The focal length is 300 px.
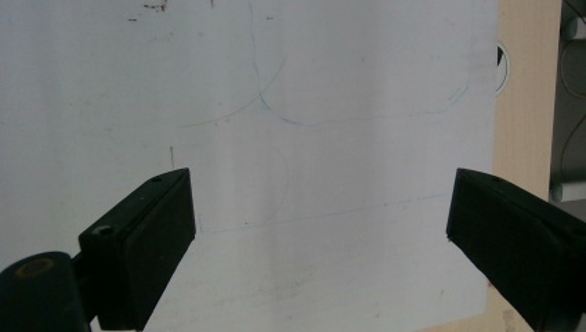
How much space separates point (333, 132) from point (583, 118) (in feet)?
4.586

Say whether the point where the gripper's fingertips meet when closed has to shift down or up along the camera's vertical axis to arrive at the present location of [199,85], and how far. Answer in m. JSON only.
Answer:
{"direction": "up", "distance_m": 0.061}

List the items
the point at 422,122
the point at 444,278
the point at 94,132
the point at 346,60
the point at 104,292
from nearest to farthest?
the point at 104,292 → the point at 94,132 → the point at 346,60 → the point at 422,122 → the point at 444,278

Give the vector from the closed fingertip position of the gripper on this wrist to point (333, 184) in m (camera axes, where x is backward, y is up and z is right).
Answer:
(-0.121, -0.008, 0.023)

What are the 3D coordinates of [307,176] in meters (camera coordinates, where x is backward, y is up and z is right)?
(-0.228, -0.008, 0.011)

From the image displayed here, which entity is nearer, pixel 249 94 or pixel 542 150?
pixel 249 94

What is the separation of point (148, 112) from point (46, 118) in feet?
0.197

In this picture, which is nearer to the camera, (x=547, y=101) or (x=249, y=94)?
(x=249, y=94)

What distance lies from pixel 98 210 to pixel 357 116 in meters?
0.194

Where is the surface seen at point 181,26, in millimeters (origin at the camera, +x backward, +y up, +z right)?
(-195, 91, -72)

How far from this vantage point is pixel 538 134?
0.965ft

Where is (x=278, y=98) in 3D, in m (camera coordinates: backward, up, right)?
(-0.215, 0.048, -0.010)

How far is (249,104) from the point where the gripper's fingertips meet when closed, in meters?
0.118

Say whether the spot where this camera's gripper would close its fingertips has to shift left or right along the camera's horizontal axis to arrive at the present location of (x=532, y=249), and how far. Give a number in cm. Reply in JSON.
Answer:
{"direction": "right", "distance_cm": 4.4}

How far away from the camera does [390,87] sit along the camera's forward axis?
0.233 m

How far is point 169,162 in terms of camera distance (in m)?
0.206

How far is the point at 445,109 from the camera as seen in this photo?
24.6 cm

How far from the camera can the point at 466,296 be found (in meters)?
0.277

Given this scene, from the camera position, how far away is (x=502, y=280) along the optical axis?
0.075 meters

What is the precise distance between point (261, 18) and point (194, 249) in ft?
0.557

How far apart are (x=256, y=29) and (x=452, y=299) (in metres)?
0.285

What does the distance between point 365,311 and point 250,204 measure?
139mm

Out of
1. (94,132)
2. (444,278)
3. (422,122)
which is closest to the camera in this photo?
(94,132)

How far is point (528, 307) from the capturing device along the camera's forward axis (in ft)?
0.222

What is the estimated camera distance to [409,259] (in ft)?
0.847

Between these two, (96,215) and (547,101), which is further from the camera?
(547,101)

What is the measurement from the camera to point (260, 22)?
20.5 cm
